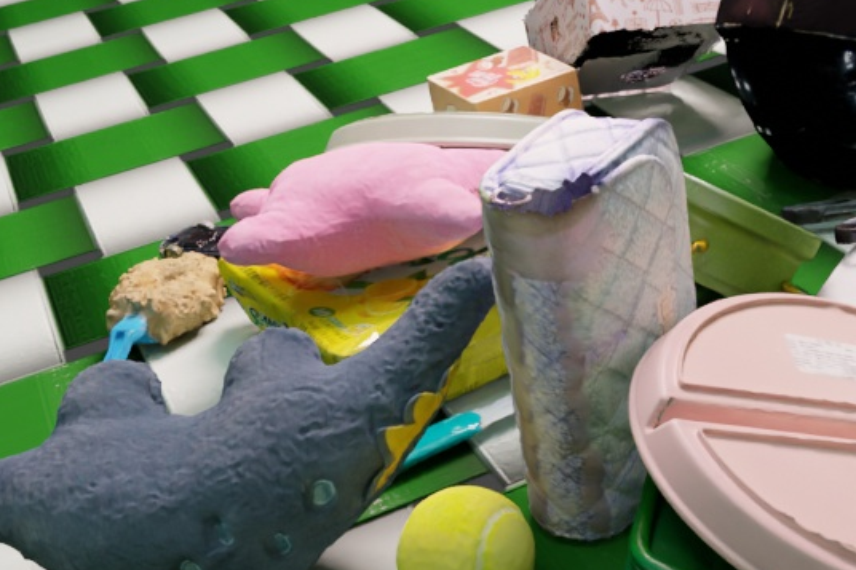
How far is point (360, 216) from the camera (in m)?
0.87
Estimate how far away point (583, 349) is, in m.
0.70
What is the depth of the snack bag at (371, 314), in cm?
94.0
